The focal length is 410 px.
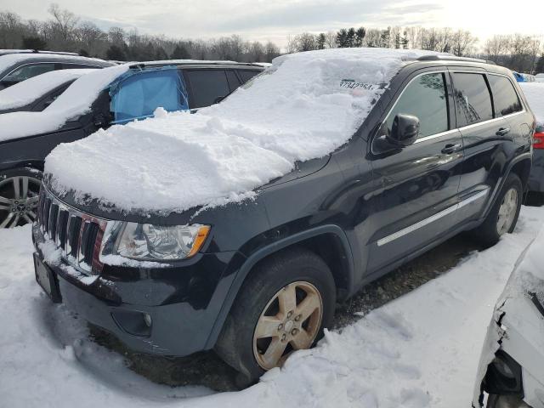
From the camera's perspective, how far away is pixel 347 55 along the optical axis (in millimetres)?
3355

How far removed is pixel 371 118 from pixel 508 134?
207cm

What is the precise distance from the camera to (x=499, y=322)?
5.12 ft

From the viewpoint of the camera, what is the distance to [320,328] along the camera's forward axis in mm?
2568

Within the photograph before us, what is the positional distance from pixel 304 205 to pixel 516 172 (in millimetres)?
3178

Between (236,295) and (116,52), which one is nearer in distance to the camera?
(236,295)

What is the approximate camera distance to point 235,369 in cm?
231

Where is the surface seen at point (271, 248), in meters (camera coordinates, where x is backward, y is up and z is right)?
(-2.11, -0.23, 0.00)

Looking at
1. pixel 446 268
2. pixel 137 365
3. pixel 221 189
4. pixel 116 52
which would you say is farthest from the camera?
pixel 116 52

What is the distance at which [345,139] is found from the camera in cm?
254

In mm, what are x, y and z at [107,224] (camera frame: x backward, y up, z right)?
(-1983, -100, -793)

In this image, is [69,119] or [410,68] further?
[69,119]

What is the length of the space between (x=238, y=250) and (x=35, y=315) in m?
1.65

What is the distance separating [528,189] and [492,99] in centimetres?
203

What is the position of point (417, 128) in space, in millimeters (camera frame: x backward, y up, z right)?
(-2650, 485, 940)

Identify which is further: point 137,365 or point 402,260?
point 402,260

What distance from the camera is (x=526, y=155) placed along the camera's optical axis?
14.0 ft

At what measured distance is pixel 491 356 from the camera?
1.57 metres

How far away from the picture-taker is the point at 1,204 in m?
4.11

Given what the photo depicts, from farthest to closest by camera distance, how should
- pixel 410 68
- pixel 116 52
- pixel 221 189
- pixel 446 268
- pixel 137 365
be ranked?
pixel 116 52 → pixel 446 268 → pixel 410 68 → pixel 137 365 → pixel 221 189

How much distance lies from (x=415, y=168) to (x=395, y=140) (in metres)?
0.37

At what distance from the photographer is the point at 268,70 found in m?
3.93

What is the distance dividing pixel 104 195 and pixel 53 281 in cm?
63
